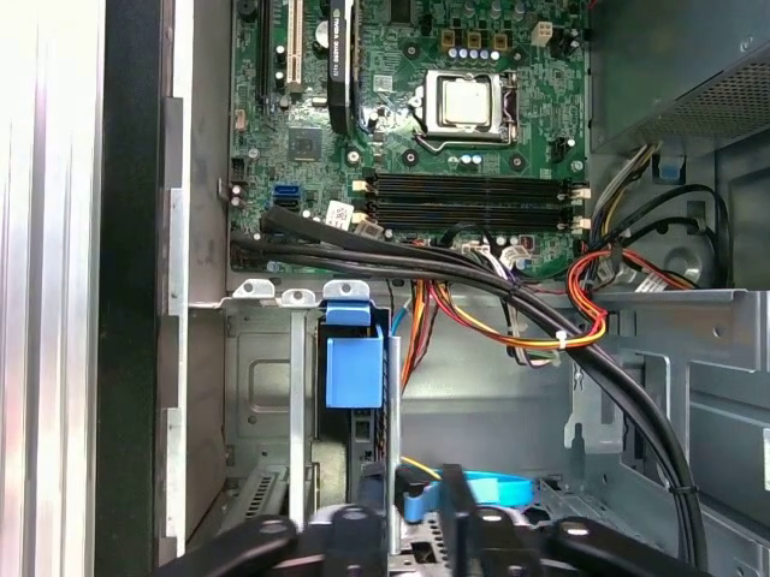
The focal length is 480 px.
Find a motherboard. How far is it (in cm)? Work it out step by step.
Location: (400, 120)
Endpoints: (231, 137), (585, 137)
Size in pixels = 585 - 231 = 354 px
Real size ≈ 24.5 cm
Depth = focal length · real size / size in pixels = 480 · 24.5 / 354 = 33.2 cm
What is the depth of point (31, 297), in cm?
31.7
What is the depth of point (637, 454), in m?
0.34
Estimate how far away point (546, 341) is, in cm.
24.3
